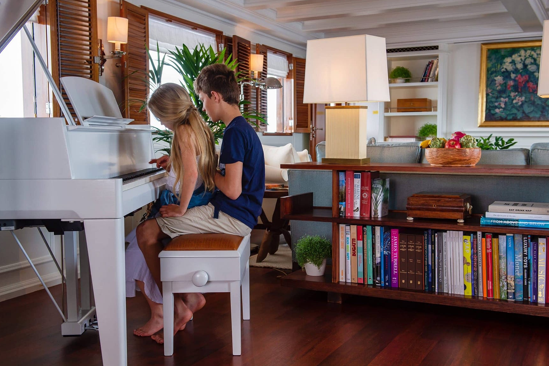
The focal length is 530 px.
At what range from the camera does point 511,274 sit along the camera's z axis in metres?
2.60

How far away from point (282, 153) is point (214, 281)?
342 cm

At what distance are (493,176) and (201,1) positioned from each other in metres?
3.41

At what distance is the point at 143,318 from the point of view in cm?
272

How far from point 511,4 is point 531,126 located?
2212 mm

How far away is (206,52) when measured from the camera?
13.0 feet

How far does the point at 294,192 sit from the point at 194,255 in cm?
161

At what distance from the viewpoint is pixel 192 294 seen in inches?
101

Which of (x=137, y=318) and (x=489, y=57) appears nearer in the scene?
(x=137, y=318)

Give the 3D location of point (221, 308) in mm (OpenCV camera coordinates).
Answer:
(-287, 680, 2880)

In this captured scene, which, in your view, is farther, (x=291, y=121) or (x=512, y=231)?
(x=291, y=121)

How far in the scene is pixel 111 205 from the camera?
5.79ft

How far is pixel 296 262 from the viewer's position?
11.5 feet

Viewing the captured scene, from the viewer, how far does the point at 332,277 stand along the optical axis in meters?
3.00

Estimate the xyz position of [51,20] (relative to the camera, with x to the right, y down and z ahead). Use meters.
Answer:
(-1.53, -1.12, 3.69)

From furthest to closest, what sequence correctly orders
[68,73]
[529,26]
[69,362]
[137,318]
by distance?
[529,26]
[68,73]
[137,318]
[69,362]

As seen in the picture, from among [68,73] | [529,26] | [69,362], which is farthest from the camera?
[529,26]

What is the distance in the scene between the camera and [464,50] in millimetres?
7408

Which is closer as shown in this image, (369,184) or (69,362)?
(69,362)

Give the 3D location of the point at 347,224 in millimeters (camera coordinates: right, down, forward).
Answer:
(409, 233, 2972)

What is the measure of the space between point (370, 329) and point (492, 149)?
155 centimetres

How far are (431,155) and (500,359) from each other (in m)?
1.06

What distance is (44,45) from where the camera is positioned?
12.2 feet
